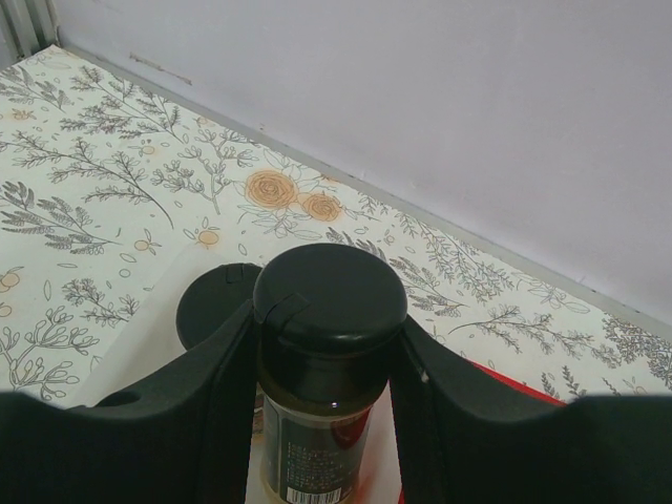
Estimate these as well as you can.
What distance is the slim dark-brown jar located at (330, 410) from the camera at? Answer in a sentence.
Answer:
In camera coordinates, the slim dark-brown jar located at (330, 410) has a depth of 0.119 m.
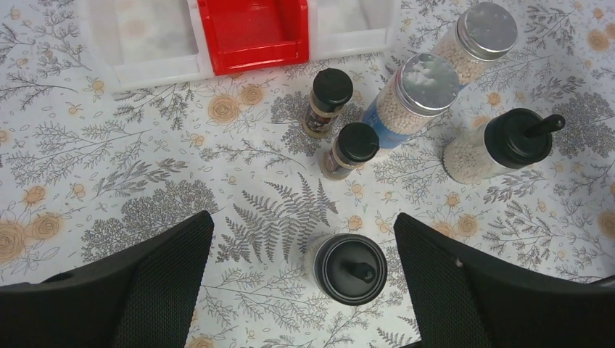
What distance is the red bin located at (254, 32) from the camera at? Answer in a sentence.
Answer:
In camera coordinates, the red bin located at (254, 32) has a depth of 0.427 m.
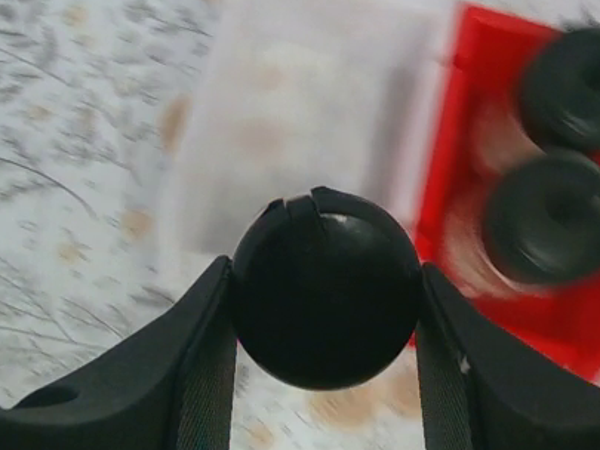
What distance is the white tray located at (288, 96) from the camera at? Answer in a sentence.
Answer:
In camera coordinates, the white tray located at (288, 96) has a depth of 0.396 m.
